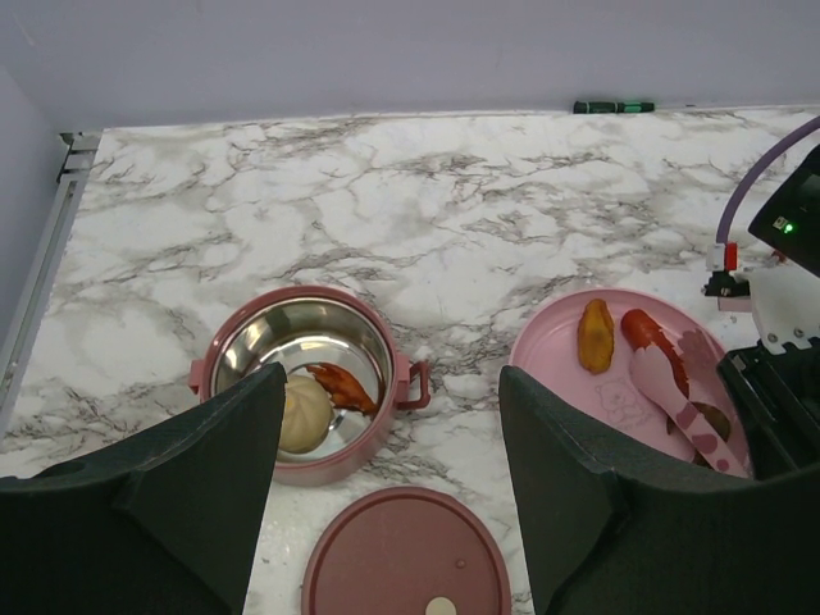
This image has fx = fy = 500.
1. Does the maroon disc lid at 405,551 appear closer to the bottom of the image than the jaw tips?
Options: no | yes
yes
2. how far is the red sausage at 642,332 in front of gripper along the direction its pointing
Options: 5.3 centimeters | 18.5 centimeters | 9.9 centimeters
18.5 centimeters
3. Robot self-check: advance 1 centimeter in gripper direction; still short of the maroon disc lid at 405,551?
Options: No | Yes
Yes
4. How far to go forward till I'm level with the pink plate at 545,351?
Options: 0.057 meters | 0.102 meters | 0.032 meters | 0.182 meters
0.182 meters
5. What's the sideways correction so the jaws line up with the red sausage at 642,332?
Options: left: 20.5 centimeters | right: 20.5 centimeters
right: 20.5 centimeters
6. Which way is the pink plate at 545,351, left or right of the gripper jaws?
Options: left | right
right
